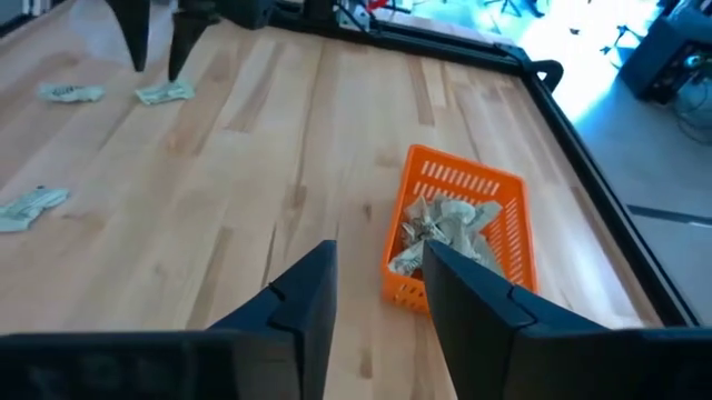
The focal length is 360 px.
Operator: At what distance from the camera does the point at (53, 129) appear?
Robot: 34.4 centimeters
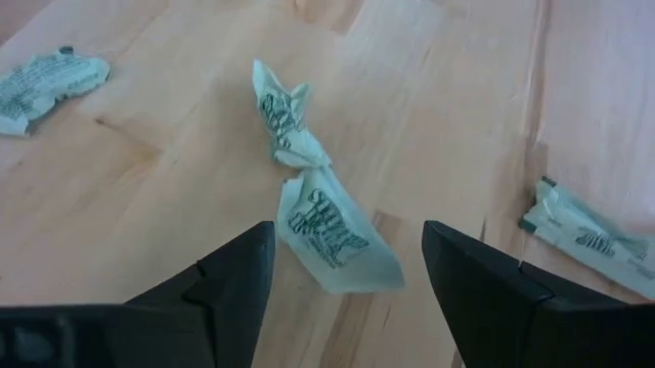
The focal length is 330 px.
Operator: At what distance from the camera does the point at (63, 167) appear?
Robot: 12.6 centimeters
